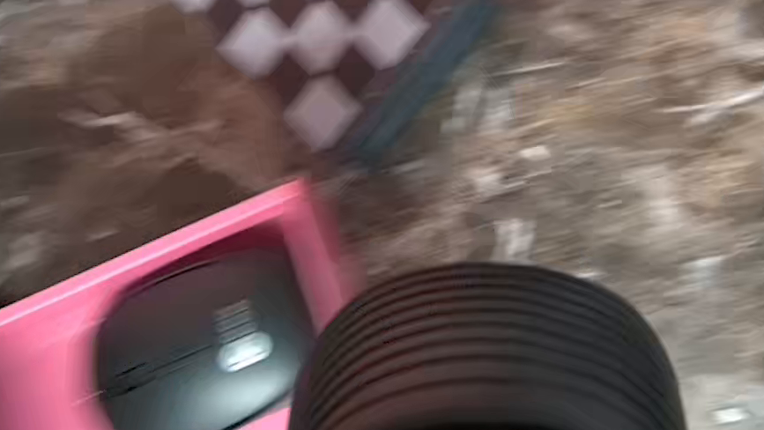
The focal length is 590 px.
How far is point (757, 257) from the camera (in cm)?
29.7
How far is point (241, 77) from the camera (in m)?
0.375
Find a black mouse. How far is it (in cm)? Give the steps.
Pixel: (207, 340)
Edge pixels: (99, 390), (307, 311)
Size in pixels = √((307 - 99)² + (390 - 311)²) = 222 px
Actual size ≈ 8.1 cm
Distance = focal length · actual size / size in pixels = 590 · 8.1 / 222 = 21.5 cm
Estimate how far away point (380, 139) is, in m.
0.321
